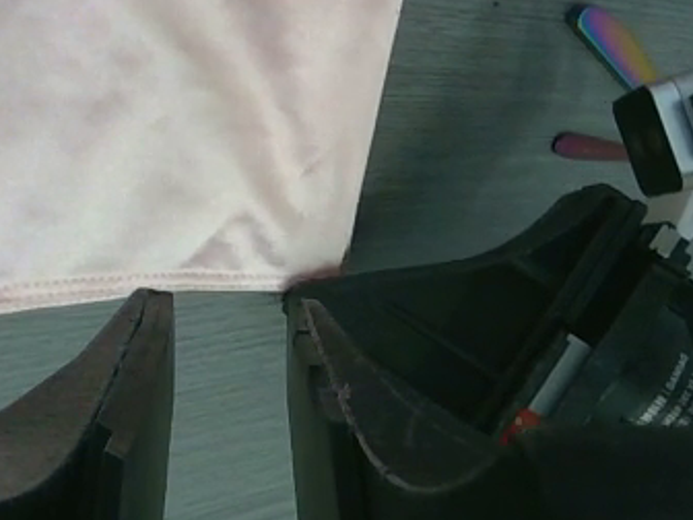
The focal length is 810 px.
Weighing pixel (143, 100) against pixel (116, 327) for camera distance, the nearer is pixel (116, 327).
The depth of pixel (652, 34) exceeds that of pixel (79, 273) by 14.1 cm.
In this image, the depth of pixel (603, 490) is roughly 3.5 cm.
Looking through the camera, pixel (223, 203) is about 28.1 cm away.
Pixel (273, 13) appears at a camera distance of 25.9 cm.
Pixel (116, 327) lies at a distance from pixel (143, 100) of about 14.0 cm.
Pixel (79, 273) and pixel (603, 490) sit about 24.2 cm from each other.
